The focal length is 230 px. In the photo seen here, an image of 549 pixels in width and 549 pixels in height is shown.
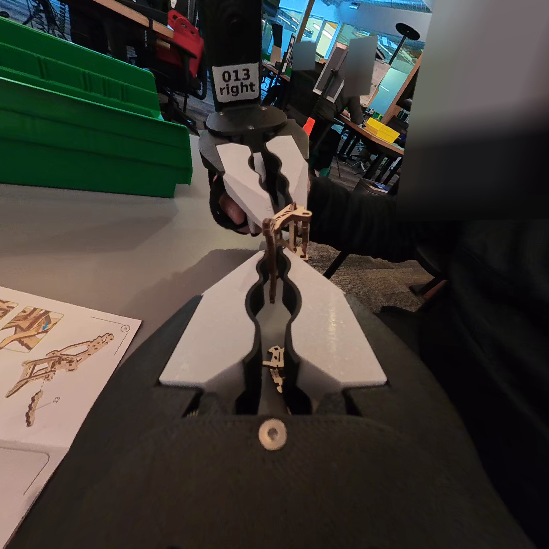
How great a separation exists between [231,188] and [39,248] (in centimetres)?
18.9

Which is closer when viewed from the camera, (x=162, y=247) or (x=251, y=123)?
(x=251, y=123)

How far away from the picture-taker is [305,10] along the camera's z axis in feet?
15.912

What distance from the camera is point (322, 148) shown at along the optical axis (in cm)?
249.0

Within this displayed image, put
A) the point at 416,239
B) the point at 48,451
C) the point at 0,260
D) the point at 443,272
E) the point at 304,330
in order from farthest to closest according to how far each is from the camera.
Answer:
the point at 416,239 > the point at 443,272 > the point at 0,260 > the point at 48,451 > the point at 304,330

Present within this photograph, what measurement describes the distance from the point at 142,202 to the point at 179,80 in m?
2.209

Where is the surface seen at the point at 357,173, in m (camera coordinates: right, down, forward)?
(1.410, -1.710, 3.909)

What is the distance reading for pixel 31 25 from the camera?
7.440ft

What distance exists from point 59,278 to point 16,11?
5.078 metres

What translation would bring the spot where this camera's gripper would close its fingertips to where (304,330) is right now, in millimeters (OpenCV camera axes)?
(10, 35, -73)

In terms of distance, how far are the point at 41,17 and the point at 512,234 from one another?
3.250 metres

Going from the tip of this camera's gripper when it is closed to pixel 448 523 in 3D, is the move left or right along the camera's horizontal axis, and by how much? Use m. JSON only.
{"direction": "right", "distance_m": 0.029}

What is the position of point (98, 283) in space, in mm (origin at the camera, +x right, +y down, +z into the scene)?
(-157, 8, 206)

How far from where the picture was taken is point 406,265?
7.189 feet

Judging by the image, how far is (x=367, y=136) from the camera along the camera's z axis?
2053 mm

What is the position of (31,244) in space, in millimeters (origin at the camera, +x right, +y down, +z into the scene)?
(-217, -26, 206)

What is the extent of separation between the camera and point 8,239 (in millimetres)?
201

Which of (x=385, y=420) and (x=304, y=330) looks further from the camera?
(x=304, y=330)

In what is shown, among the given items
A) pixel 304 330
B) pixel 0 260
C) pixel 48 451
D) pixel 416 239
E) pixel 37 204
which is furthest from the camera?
pixel 416 239

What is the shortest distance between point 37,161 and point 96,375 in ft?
0.762

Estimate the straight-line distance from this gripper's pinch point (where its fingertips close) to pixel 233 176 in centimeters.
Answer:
6.2

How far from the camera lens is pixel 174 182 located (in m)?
0.315

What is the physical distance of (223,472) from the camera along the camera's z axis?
44 millimetres

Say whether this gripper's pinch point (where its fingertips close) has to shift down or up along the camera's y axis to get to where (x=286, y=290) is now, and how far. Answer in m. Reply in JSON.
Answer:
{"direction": "down", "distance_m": 0.023}

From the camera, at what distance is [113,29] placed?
128.1 centimetres

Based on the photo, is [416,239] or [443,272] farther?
[416,239]
